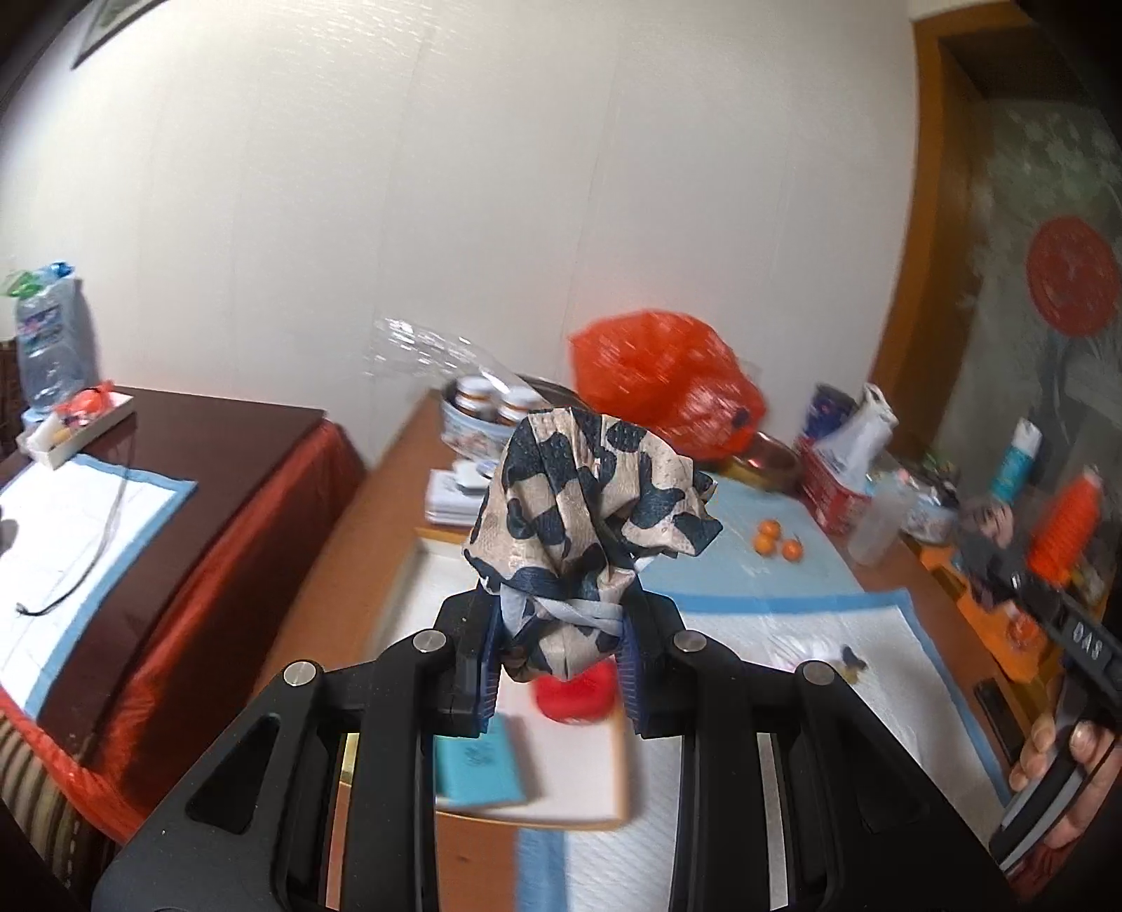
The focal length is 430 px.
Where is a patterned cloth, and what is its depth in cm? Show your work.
Pixel: (586, 492)
Edge pixels: (501, 610), (656, 436)
Size in pixels = √((656 − 501)² + (610 − 436)²) = 233 px
Real size ≈ 5.2 cm
Depth = focal length × real size / size in pixels = 430 × 5.2 / 233 = 9.6 cm
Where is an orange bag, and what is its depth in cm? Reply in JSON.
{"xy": [660, 372], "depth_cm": 63.8}
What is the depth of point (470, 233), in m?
0.741
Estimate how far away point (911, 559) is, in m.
0.611
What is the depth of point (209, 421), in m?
0.725
